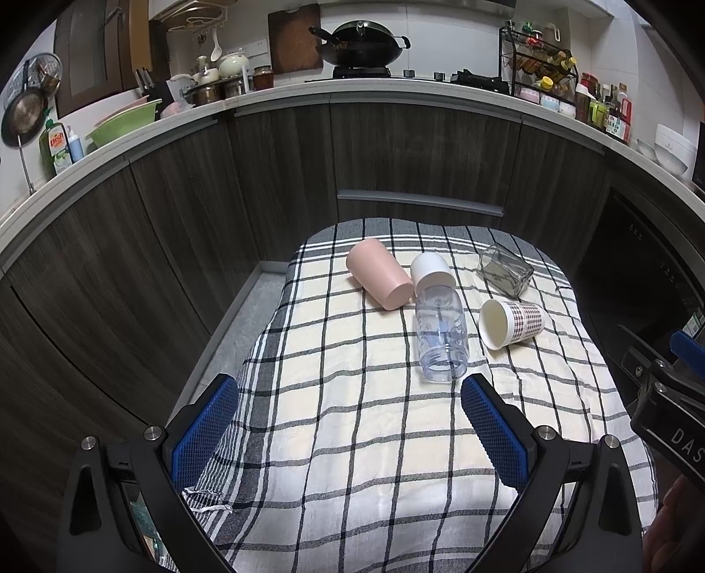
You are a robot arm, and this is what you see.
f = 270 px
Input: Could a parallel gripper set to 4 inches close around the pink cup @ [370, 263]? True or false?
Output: True
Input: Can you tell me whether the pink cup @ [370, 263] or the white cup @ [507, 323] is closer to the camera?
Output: The white cup
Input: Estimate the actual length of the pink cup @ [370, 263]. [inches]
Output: 4.8 inches
